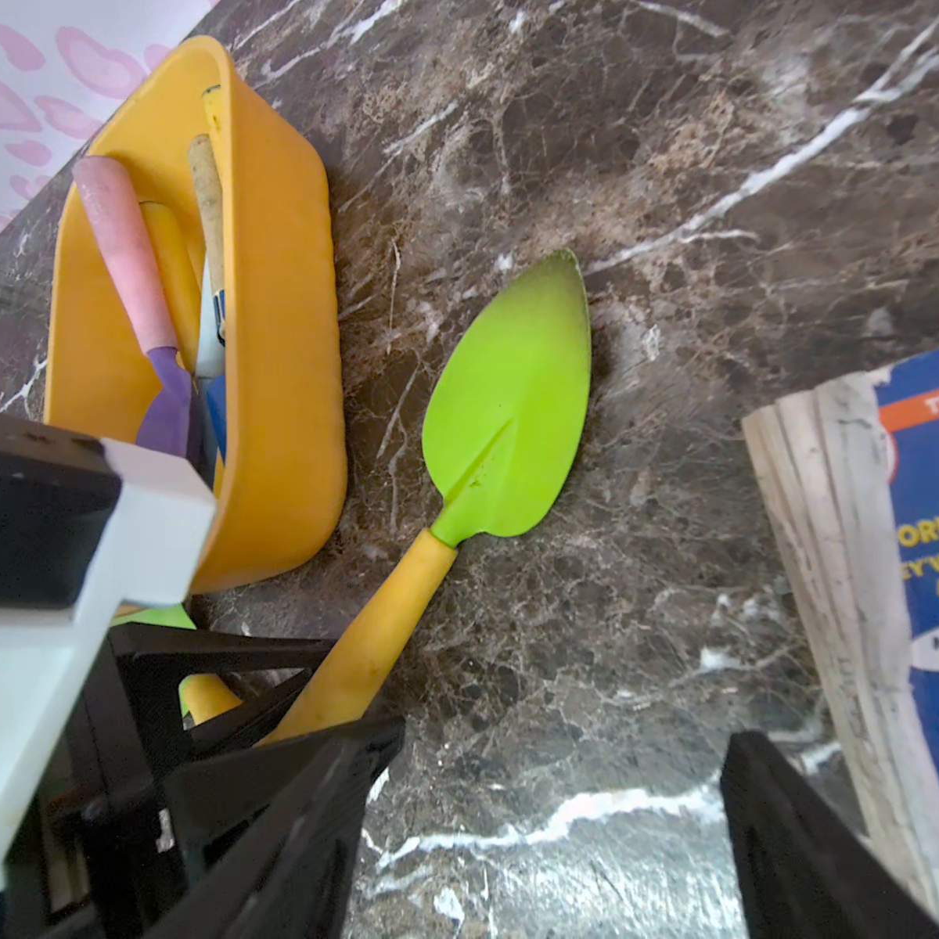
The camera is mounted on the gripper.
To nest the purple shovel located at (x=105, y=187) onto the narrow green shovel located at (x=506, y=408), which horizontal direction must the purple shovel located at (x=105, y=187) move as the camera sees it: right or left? Right.
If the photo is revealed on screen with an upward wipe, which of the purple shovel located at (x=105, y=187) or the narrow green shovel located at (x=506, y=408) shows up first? The narrow green shovel.
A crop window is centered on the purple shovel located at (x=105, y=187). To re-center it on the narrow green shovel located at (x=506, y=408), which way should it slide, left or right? Right.
